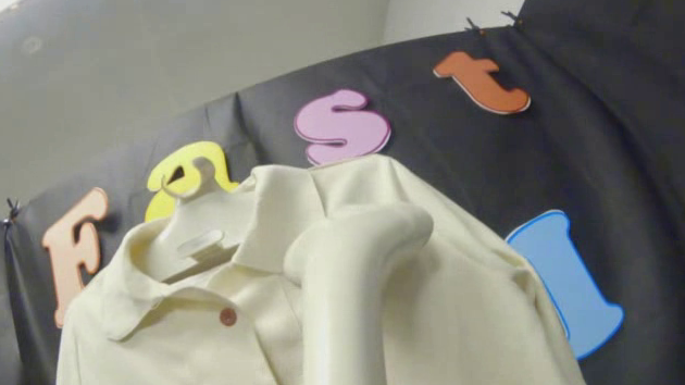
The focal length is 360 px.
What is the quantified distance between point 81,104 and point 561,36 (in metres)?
2.344

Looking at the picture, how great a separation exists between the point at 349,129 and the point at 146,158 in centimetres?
51.2

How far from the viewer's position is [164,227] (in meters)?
0.308

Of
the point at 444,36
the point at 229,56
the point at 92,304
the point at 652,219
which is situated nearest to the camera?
the point at 92,304

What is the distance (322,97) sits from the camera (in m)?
0.864

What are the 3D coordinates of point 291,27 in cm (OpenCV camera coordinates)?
(-31.8, -118.7, 198.5)

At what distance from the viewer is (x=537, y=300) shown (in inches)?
8.34

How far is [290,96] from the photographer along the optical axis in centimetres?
88.6

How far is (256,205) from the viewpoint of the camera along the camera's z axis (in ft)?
0.902

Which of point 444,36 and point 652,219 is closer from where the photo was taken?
point 652,219

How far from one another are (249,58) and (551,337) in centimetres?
227.1

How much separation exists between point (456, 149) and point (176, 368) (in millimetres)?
664

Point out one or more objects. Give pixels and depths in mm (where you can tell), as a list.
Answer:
- steamer (348, 350)
- pale hanger (197, 237)
- shirt (169, 364): 210 mm

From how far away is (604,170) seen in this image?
599mm

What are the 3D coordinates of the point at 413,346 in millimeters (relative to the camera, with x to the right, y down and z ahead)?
(46, 111, 203)

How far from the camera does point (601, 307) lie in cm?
47.1

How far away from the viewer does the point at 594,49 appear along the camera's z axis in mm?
707

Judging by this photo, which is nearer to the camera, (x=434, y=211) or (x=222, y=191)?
(x=434, y=211)
